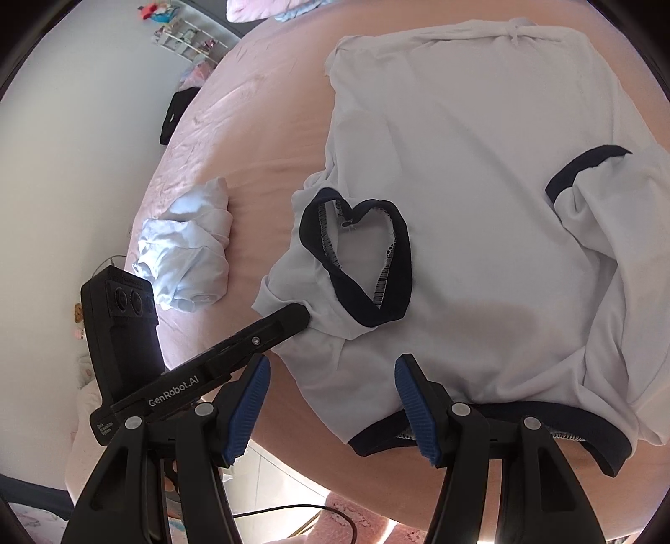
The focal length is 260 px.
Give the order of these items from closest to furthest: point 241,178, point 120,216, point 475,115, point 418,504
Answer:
point 418,504, point 475,115, point 241,178, point 120,216

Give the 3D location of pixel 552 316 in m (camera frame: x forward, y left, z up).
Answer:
(0.094, -0.107, -0.013)

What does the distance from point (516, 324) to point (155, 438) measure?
15.7 centimetres

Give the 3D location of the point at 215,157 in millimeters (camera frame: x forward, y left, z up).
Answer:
(390, 217, 244)

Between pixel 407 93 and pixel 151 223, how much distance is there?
1.179 feet

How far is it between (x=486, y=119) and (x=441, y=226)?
4.18 inches

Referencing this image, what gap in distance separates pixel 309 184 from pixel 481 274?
15.6 cm

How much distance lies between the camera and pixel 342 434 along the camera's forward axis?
0.146 metres

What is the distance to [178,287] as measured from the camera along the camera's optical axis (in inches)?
10.23

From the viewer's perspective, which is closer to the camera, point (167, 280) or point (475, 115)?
point (475, 115)

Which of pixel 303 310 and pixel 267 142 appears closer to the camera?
pixel 303 310

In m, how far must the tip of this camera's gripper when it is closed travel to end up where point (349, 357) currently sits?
0.025

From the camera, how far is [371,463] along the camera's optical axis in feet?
0.491

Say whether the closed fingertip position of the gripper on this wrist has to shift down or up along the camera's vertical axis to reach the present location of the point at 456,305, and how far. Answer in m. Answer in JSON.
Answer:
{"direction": "up", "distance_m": 0.029}

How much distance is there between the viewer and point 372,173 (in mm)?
179

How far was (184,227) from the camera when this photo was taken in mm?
278

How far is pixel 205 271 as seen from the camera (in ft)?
0.827

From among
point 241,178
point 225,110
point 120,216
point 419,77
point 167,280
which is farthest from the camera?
point 120,216

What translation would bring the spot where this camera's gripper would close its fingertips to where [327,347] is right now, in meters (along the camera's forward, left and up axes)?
(0.029, 0.006, 0.002)

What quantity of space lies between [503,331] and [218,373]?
14.6cm

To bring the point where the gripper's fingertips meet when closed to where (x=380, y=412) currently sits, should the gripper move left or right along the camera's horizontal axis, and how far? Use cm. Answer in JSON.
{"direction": "right", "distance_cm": 2.5}

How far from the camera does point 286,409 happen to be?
19.7 centimetres

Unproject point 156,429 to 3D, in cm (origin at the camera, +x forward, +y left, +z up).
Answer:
(6.2, 6.0, -4.7)

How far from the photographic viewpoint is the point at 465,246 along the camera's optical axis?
142 mm

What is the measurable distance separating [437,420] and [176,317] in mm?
383

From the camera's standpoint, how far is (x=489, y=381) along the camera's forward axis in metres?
0.108
